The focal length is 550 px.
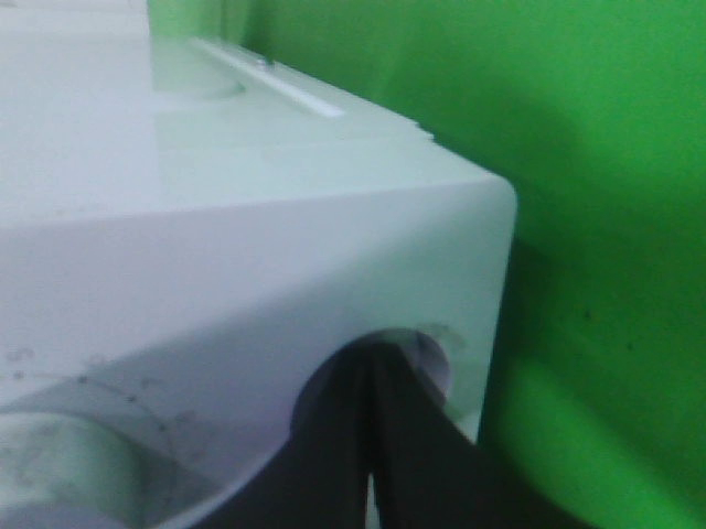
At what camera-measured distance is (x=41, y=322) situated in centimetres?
7.8

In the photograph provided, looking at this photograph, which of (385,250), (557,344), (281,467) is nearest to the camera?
(281,467)

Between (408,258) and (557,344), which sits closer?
(408,258)

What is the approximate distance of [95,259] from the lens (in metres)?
0.078

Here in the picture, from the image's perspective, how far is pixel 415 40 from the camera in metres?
0.160

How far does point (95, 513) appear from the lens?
0.074 metres

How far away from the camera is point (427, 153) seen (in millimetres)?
120

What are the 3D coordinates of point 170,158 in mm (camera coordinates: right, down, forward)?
(-34, -16, 102)

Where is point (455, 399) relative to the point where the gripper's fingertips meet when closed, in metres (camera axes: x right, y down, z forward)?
(0.017, -0.005, 0.005)

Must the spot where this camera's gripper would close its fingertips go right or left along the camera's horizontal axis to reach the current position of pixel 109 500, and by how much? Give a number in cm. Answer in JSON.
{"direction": "left", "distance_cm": 3.9}

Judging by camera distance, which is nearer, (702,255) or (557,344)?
(702,255)

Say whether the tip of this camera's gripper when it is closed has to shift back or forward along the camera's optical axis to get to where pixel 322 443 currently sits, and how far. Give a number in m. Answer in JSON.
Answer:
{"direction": "back", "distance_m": 0.036}

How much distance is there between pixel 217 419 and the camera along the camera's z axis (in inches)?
3.75

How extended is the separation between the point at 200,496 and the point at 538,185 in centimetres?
9.4

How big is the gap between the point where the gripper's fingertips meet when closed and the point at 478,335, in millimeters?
29

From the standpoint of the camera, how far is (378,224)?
9.6 centimetres

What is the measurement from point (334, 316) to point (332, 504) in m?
0.038

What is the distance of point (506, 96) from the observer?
12.9 centimetres

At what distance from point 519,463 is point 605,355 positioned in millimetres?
45

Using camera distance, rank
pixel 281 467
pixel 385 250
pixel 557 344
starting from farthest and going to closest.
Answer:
pixel 557 344
pixel 385 250
pixel 281 467

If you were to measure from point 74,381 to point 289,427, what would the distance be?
39 mm

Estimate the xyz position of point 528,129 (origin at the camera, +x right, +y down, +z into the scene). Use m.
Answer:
(0.039, -0.026, 0.124)

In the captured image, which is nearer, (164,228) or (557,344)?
(164,228)

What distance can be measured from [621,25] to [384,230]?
58 millimetres

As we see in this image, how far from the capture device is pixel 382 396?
0.095 m

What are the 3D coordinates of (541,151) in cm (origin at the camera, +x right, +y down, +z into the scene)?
(4.1, -2.1, 12.2)

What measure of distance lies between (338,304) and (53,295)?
0.145 feet
